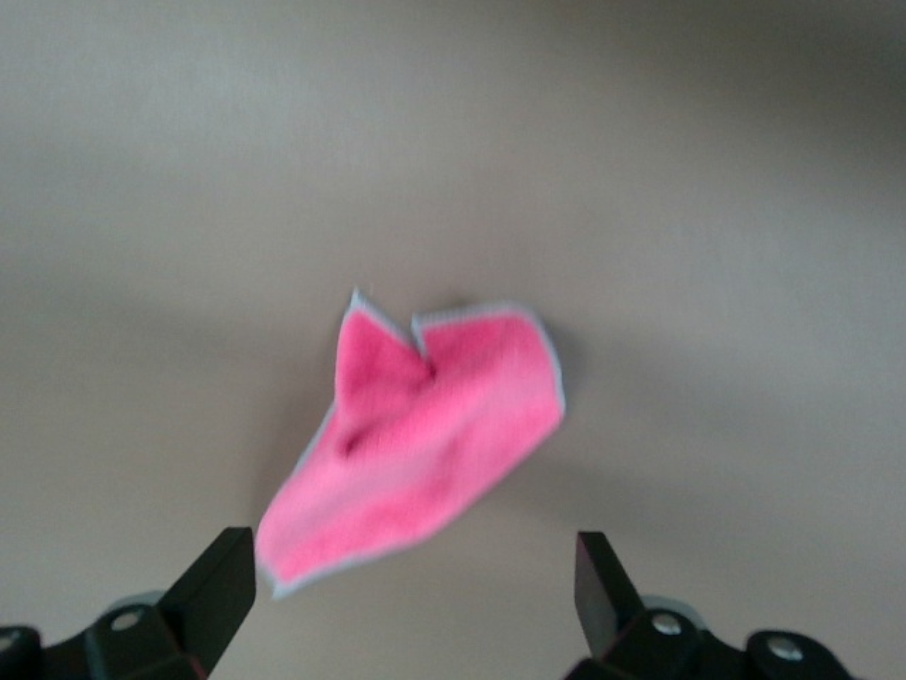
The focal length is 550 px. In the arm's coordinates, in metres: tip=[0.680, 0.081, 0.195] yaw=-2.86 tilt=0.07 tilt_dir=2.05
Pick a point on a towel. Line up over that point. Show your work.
Towel: pixel (442, 407)
Where the gripper would land: (430, 406)
Error right in the image ~ 0.007 m
Error up in the image ~ -0.001 m
Image right, in the arm's axes = (cos(yaw), sin(yaw)) = (cos(-2.86), sin(-2.86)) = (-0.961, -0.278)
Image up, in the arm's axes = (-sin(yaw), cos(yaw)) = (0.278, -0.961)
Move = error right * image right + error up * image up = 0.007 * (-0.961, -0.278) + (-0.001) * (0.278, -0.961) = (-0.007, -0.001) m
Goal = tip + move = (0.680, 0.081) + (-0.007, -0.001) = (0.673, 0.080) m
Distance to move = sqrt((-0.007)**2 + (-0.001)**2) = 0.007 m
Lined up already (within 0.02 m)? 0.007 < 0.02, so yes
